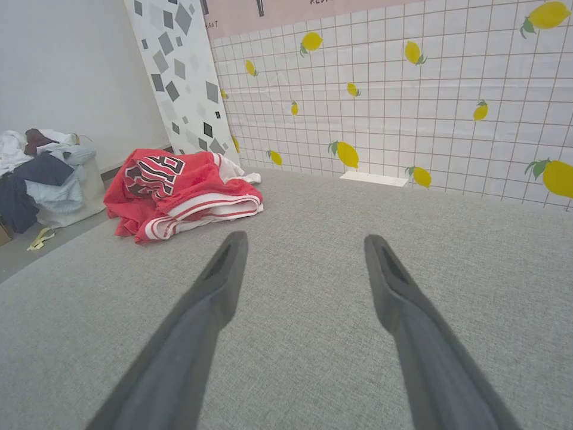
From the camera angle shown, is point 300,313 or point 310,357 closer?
point 310,357

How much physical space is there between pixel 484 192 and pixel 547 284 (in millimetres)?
657

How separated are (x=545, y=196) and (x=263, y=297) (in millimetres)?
823

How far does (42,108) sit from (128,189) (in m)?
1.620

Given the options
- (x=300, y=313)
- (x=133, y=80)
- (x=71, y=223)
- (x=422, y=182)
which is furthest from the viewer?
(x=133, y=80)

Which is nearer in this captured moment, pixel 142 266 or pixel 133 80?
pixel 142 266

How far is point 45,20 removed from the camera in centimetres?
145.9

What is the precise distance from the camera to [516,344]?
0.194m

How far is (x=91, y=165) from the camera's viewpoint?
1.384 metres

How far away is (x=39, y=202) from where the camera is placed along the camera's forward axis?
4.108 ft

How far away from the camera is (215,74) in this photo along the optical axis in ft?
3.949

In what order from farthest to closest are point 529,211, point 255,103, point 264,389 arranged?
1. point 255,103
2. point 529,211
3. point 264,389

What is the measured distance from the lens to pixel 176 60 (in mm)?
1300

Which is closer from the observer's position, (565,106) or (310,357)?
(310,357)

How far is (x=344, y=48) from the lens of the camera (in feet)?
2.782

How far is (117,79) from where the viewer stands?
5.770 ft

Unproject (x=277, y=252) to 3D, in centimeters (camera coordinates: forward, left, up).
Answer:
(32.4, 0.8, -4.1)

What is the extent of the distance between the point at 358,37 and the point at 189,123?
949 mm

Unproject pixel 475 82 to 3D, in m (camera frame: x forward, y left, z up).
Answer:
(0.697, -0.466, 0.326)

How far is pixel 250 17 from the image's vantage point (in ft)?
3.231

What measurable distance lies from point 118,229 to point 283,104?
0.814 metres

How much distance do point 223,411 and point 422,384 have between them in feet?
0.595

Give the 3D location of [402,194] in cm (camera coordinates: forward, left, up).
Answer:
(40.3, -16.3, 2.8)
